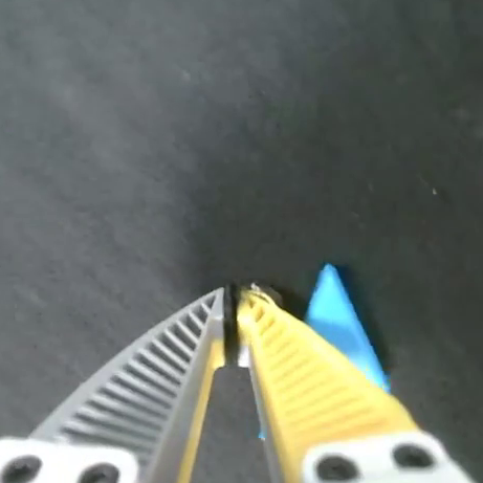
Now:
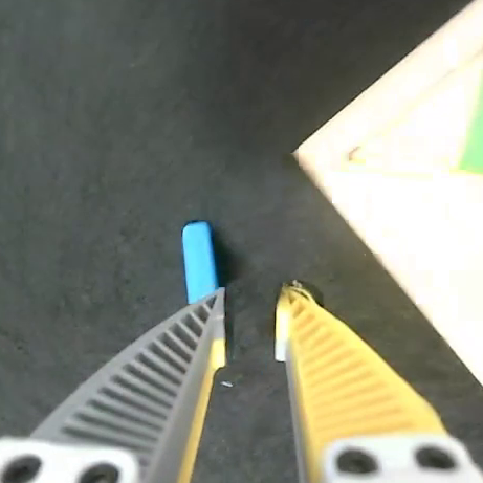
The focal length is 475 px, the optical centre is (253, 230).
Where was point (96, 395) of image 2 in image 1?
on the gripper
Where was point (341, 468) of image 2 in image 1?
on the gripper
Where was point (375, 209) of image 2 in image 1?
out of view
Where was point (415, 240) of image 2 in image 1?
out of view
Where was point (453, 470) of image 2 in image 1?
on the gripper
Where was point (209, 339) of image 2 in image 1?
on the gripper
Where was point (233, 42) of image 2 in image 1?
out of view
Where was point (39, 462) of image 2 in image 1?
on the gripper
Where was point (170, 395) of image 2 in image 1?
on the gripper
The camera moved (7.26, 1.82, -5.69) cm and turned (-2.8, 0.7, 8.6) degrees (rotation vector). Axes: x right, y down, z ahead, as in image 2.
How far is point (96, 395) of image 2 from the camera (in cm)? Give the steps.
In image 1: it moves with the camera, so can't triangulate
Estimated depth ~ 8.8 cm
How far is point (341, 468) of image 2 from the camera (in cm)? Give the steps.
In image 1: it moves with the camera, so can't triangulate
Estimated depth ~ 7.3 cm
